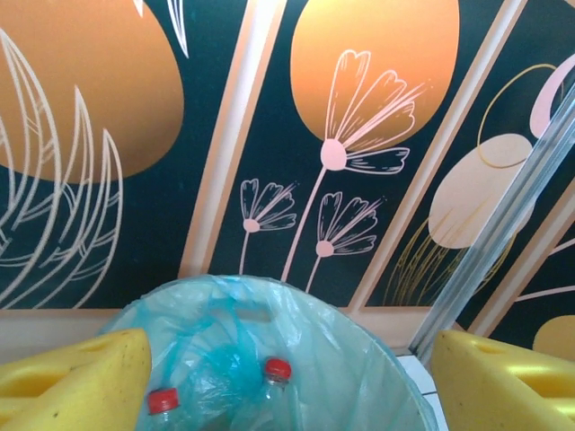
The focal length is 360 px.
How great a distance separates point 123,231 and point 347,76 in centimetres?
35.9

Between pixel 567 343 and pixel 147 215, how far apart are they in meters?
0.744

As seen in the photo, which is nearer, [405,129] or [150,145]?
[150,145]

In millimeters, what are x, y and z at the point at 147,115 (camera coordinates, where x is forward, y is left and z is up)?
(405, 158, 117)

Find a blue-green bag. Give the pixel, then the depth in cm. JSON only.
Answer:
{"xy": [364, 355], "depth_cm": 35.1}

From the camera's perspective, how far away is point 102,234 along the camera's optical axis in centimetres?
45.8

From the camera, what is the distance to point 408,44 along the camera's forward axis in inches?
18.76

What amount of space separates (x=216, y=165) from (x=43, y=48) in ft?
0.704

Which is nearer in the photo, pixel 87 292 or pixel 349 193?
pixel 87 292

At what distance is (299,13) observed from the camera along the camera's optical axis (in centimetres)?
40.9

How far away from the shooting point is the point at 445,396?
3.45 inches

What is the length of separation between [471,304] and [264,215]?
55.4cm

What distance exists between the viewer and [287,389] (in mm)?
396

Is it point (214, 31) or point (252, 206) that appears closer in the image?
point (214, 31)

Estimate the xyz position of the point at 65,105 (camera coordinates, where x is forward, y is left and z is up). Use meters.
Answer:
(0.371, 0.233, 0.118)

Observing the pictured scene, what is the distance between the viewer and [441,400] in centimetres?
8.8

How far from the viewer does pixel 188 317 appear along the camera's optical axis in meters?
0.343

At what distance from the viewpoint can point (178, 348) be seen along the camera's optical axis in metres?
0.362
